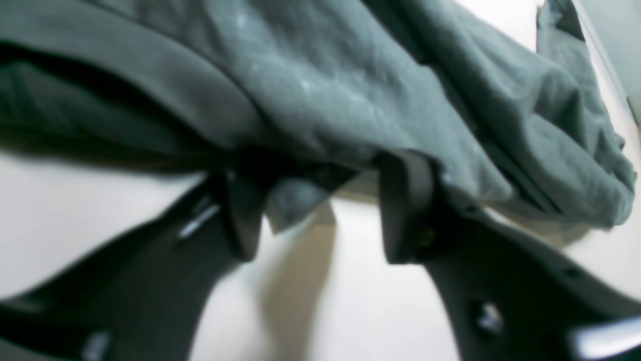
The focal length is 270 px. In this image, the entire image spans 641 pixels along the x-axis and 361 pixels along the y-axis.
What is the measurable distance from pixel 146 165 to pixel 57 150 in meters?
0.024

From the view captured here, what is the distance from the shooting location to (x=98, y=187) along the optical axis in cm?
8.5

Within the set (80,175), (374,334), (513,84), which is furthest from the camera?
(513,84)

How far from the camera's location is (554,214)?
0.237 metres

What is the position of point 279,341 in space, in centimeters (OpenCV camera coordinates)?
(-1.8, 6.1, 10.4)

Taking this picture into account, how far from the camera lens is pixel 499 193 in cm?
19.9

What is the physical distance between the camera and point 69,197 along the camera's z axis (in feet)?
0.264

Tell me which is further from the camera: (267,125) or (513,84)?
(513,84)

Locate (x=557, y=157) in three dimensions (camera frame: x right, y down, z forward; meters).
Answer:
(0.177, -0.020, 0.206)

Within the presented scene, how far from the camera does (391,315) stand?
131 millimetres

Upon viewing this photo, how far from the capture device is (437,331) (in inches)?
5.63

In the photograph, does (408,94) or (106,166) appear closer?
(106,166)

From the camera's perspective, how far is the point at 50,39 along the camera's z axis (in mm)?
81

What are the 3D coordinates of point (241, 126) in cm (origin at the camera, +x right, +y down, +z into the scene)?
(-3.1, -2.1, 10.1)

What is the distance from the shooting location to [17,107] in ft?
0.254

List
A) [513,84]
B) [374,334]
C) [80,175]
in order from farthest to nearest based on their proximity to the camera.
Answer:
[513,84]
[374,334]
[80,175]

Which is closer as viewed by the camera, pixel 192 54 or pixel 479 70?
pixel 192 54

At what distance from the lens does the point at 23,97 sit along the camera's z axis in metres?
0.078

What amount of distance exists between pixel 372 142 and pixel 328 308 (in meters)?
0.073

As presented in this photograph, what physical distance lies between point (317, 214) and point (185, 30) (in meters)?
0.085

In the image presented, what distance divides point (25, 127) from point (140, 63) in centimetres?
3.8

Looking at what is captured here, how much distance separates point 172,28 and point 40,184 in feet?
0.210

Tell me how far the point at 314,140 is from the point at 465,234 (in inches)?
2.49
